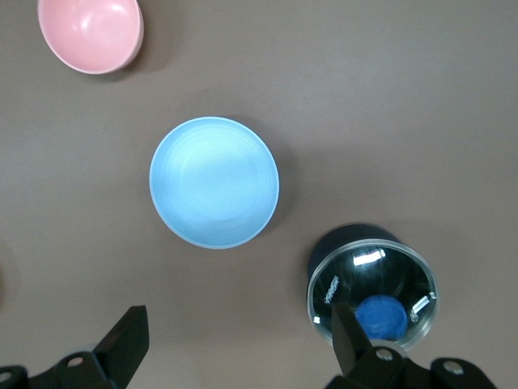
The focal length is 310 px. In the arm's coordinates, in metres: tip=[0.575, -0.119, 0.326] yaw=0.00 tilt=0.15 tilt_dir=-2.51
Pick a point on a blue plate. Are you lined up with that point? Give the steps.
Blue plate: pixel (214, 174)
Spot straight below the gripper: (276, 195)
Error right in the picture ≈ -0.096 m
Error up in the picture ≈ 0.027 m
Picture right, in the arm's axes = (cos(yaw), sin(yaw)) = (cos(0.00), sin(0.00)) = (1.000, 0.000)
Picture up, in the arm's axes = (-sin(yaw), cos(yaw)) = (0.000, 1.000)
Move = error right · picture right + error up · picture up = -0.096 · (1.000, 0.000) + 0.027 · (0.000, 1.000) = (-0.096, 0.027) m
Target = tip + move = (0.575, -0.119) + (-0.096, 0.027) = (0.479, -0.092) m
Distance to move = √((-0.096)² + 0.027²) = 0.100 m
Lined up (within 0.02 m)? 0.100 ≥ 0.02, so no
